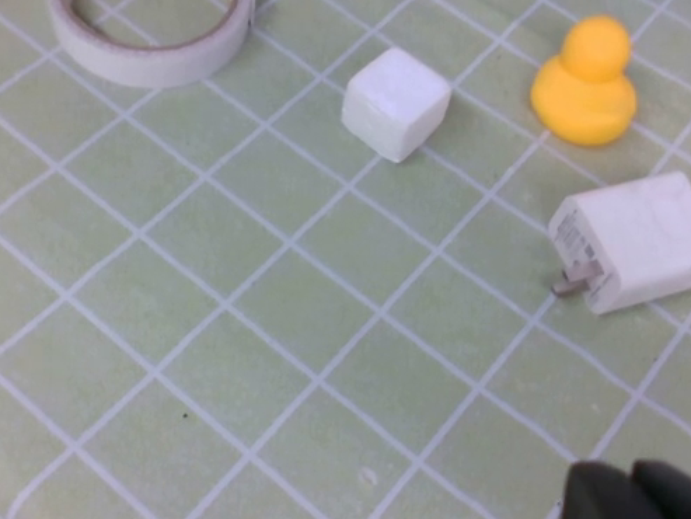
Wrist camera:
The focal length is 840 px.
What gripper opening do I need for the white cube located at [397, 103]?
0.04 meters.
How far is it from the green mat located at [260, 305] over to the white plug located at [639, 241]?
0.15 meters.
